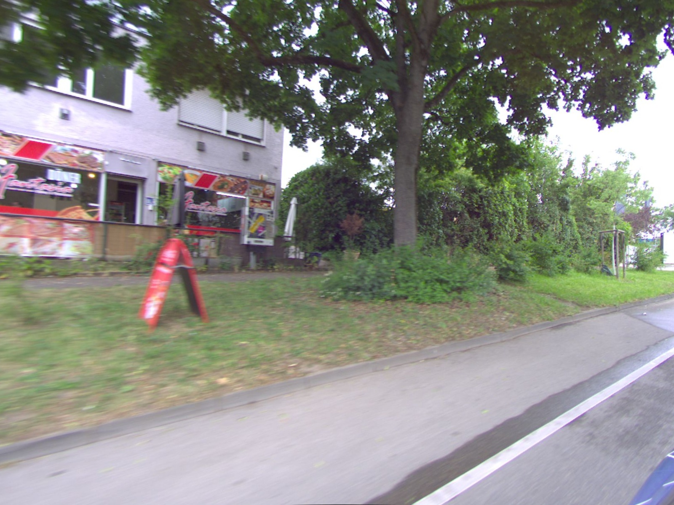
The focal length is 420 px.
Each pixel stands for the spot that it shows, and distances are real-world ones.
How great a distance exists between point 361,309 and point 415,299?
1333 millimetres

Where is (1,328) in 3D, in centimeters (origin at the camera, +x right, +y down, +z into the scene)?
(-357, 77, 453)

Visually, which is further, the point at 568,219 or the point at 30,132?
the point at 568,219

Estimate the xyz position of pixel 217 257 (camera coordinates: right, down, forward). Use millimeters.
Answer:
(-3177, 120, 11196)

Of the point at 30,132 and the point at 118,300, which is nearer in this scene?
the point at 118,300

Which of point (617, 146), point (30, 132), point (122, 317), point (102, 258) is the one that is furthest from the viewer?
point (617, 146)

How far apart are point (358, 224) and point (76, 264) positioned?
8677 millimetres

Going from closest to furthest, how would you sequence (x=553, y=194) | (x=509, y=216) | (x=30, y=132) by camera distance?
(x=30, y=132) → (x=509, y=216) → (x=553, y=194)

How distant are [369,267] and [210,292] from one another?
270cm

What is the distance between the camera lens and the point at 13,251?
873 cm

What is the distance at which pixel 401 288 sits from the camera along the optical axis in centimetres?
762

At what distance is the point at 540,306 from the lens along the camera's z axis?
8801 millimetres

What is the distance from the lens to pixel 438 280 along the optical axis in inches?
321

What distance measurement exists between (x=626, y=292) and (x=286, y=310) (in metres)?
10.5

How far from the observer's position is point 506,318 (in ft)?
25.5

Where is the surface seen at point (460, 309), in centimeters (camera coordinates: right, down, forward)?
(226, 100, 761)

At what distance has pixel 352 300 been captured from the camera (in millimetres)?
7255

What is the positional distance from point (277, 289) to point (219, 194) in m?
12.6

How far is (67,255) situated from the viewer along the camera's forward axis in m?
9.33

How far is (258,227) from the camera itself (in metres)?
11.9

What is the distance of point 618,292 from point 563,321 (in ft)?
15.6

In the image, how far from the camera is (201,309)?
5.44 m

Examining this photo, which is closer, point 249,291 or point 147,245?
point 249,291
